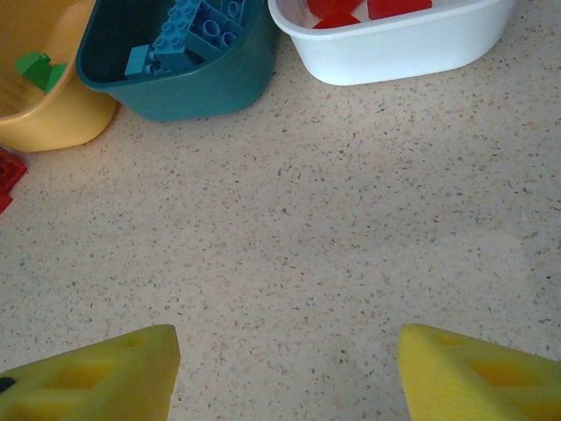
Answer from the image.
> Which of these two is further from the camera: the spot at pixel <534, 213>, the spot at pixel <30, 359>?
The spot at pixel <30, 359>
> Please tell me whether the spot at pixel <436, 256> or the spot at pixel <148, 70> is farther from the camera.
The spot at pixel <148, 70>
> How distant is the spot at pixel <148, 70> from the spot at pixel <151, 86> in centimetres?
6.9 cm
> How far is the spot at pixel <151, 86> from me, looking through this camera in centimetres?
24.9 cm
> how far apart the spot at pixel <534, 213> and the spot at pixel <152, 60>
Report lengths in centimetres.
31.9 cm
> Distance of the spot at pixel <513, 224> from the lens in centimetres?
19.6 cm
> Estimate depth: the spot at pixel <152, 60>. Report lengths in centimetres.
31.0 cm
